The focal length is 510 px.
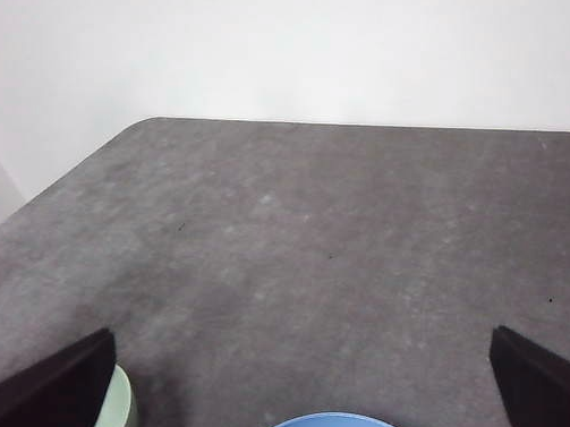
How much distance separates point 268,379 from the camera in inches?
19.41

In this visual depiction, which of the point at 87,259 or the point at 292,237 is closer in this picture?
the point at 292,237

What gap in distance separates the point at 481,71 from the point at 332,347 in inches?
17.62

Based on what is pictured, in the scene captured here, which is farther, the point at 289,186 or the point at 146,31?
the point at 146,31

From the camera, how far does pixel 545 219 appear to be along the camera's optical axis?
0.567 metres

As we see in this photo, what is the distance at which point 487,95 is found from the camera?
28.45 inches

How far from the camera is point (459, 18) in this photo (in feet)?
2.225

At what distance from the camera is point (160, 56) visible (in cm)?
97.7

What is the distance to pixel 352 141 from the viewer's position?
2.724 ft

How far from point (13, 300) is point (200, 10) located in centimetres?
53.8

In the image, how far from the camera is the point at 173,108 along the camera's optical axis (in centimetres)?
104.9

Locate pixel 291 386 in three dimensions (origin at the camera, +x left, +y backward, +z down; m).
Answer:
(-0.006, -0.480, 0.164)

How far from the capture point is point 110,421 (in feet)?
1.625

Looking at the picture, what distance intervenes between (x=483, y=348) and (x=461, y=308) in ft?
0.167

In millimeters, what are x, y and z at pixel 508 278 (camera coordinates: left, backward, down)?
(-228, -515, 66)

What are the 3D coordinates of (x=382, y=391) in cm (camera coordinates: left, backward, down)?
(-8.7, -45.0, 15.9)

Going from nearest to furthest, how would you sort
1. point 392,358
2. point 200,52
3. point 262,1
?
point 392,358, point 262,1, point 200,52

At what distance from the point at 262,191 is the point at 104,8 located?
1.593 ft

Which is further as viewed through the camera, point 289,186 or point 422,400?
point 289,186

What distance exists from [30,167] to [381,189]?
1097 millimetres

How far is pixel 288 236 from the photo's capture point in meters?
0.670

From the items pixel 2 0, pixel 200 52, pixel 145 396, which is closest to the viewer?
pixel 145 396

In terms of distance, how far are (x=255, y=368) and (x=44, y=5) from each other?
0.863 m
